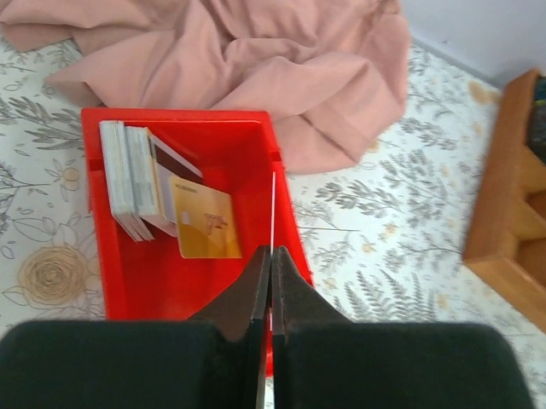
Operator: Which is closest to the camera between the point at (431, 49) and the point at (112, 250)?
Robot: The point at (112, 250) is nearer.
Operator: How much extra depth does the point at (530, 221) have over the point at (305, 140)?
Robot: It's 13.3 cm farther away.
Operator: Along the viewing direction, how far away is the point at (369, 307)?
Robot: Looks like 34.3 cm.
